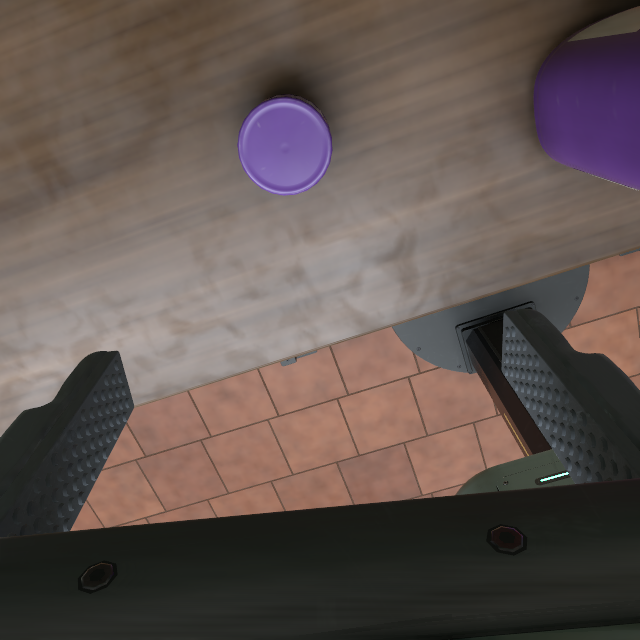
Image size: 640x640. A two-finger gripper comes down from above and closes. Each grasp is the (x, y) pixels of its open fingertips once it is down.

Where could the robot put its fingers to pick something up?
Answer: [[229, 117], [343, 165]]

